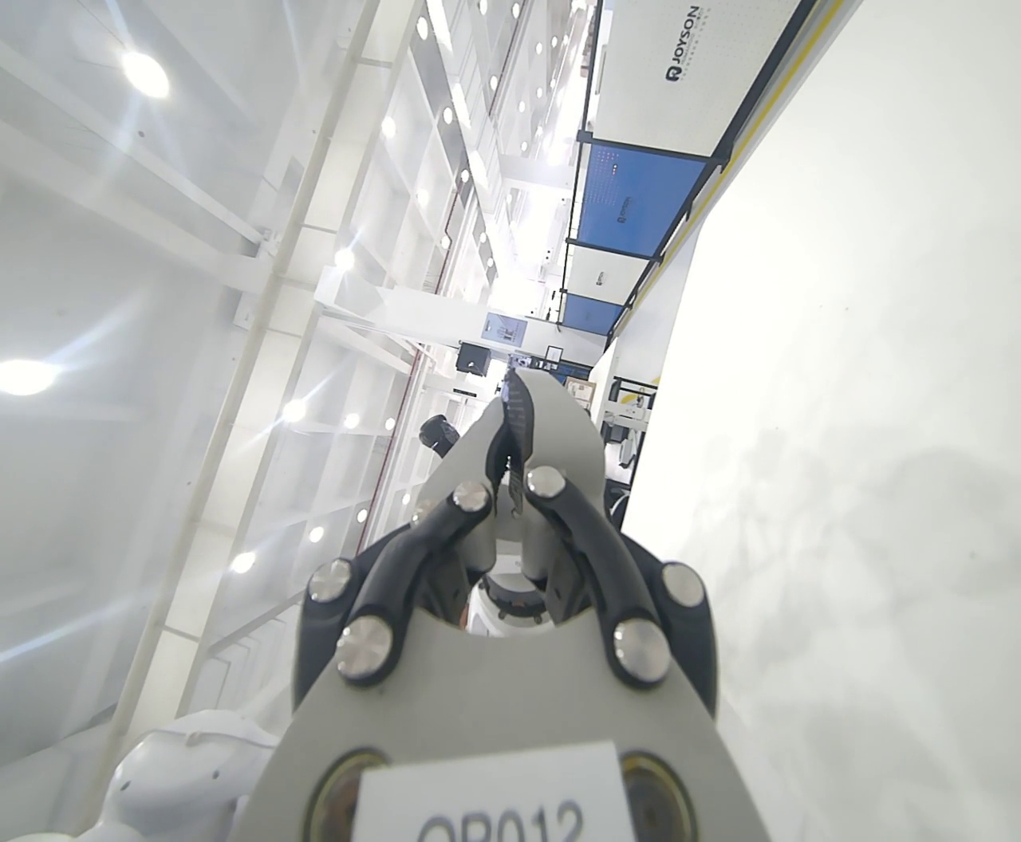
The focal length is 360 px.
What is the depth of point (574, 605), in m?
0.077
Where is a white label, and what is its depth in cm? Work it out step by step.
Pixel: (547, 793)
Endpoints: (359, 791), (624, 791)
Span in pixels = 624 − 359 = 265 px
Real span ≈ 3.3 cm
Depth = focal length × real span ÷ span in pixels = 360 × 3.3 ÷ 265 = 4.5 cm
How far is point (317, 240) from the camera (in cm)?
318.9
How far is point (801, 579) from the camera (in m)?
0.211
